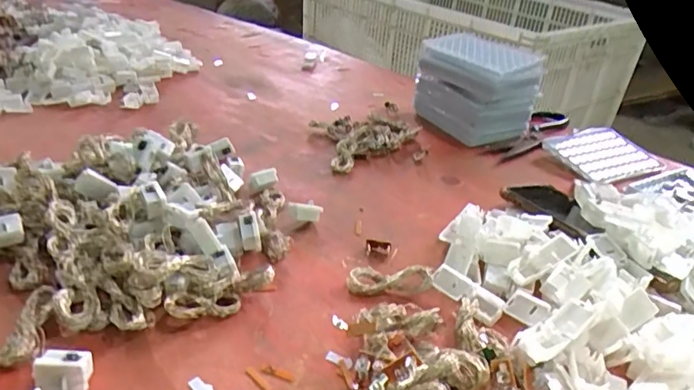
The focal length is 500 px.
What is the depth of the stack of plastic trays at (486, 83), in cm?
64.6
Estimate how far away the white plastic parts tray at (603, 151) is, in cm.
60.3
